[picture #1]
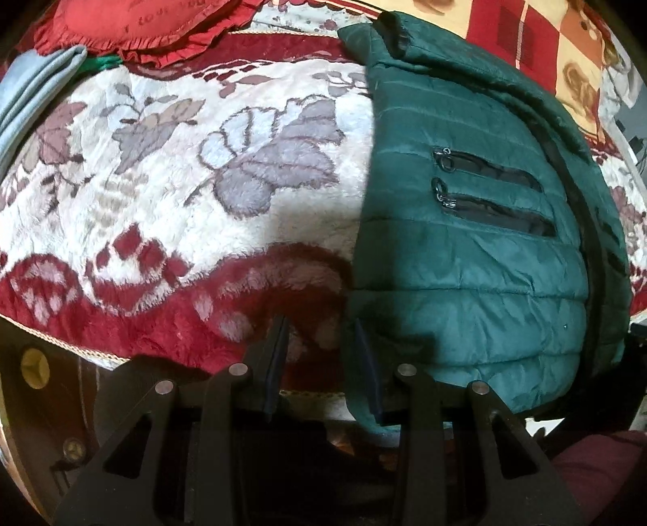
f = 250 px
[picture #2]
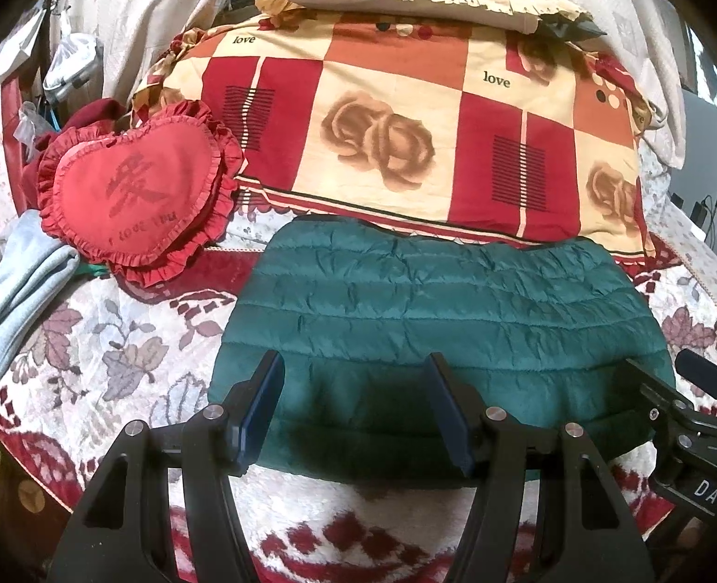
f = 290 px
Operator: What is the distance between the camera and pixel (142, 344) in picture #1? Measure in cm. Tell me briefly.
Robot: 13.4 centimeters or so.
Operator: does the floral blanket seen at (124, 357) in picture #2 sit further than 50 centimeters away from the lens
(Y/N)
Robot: N.
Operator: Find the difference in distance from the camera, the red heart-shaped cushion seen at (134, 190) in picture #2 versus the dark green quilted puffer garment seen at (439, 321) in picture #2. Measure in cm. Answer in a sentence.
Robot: I'd say 16.3 centimeters.
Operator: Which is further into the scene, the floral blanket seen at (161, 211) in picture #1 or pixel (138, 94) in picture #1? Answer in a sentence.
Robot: The farther one is pixel (138, 94) in picture #1.
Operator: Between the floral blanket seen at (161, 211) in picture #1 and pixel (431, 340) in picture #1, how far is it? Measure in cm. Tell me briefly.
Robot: About 19.3 centimeters, straight-line.
